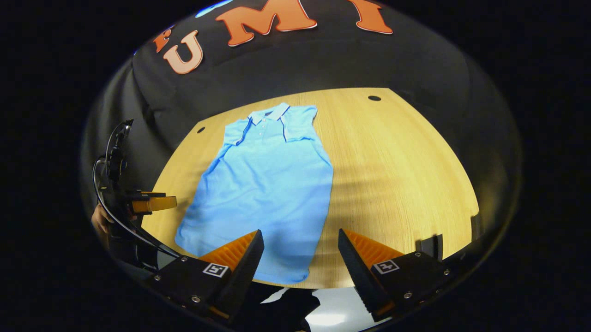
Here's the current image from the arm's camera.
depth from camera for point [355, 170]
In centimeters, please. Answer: Roughly 27.0 centimeters.
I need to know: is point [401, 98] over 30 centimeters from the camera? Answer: Yes
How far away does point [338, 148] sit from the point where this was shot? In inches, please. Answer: Roughly 12.7 inches.
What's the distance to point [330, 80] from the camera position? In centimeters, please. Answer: I'd estimate 52.3 centimeters.
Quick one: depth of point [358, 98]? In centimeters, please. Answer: Close to 47.0 centimeters.
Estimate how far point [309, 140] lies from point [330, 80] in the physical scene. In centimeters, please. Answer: Around 42.3 centimeters.
